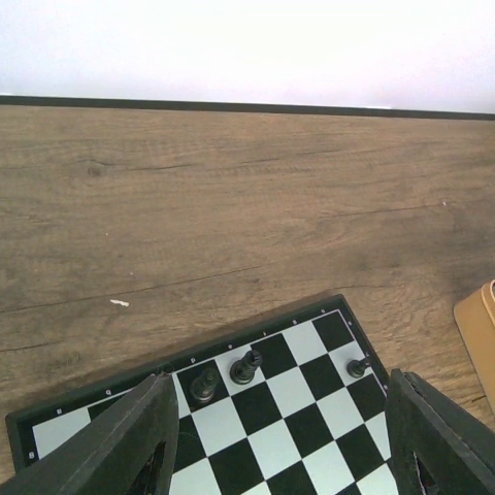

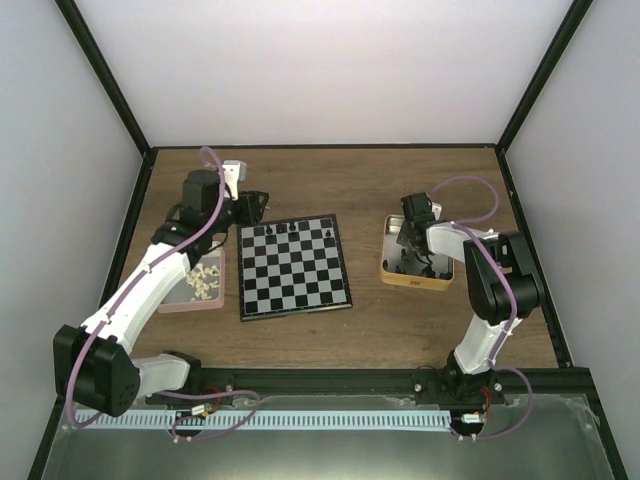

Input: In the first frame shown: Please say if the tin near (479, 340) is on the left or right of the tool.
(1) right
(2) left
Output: 1
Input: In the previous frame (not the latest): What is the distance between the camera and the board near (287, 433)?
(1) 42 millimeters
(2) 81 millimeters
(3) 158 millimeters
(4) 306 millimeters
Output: 4
